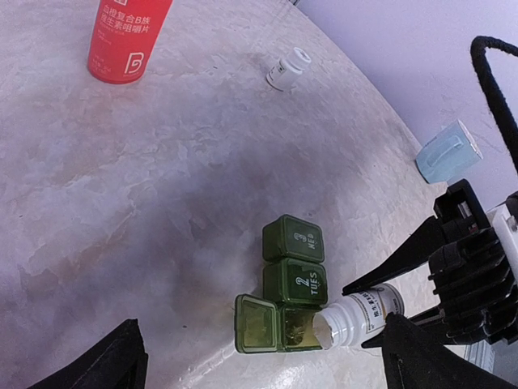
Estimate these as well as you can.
1. Would the white cap near (297, 57) take up less of the picture if it were relocated to the white bottle near (353, 319)'s position?
no
2. If one sentence says the white bottle near (353, 319) is not left of centre and another says the white bottle near (353, 319) is not right of centre, which sentence is correct, the first or the second?
the first
3. If a robot cleared objects in order of distance from the camera, farthest first, would the white cap near (297, 57) be cleared before the white bottle near (353, 319)?
yes
4. If the gripper visits the white cap near (297, 57) and then comes home, is the outward part of the trip rightward as seen from the wrist camera?
yes
5. Cutting away the image from the bottom up, is the white cap near (297, 57) gone before the white bottle near (353, 319)?
no
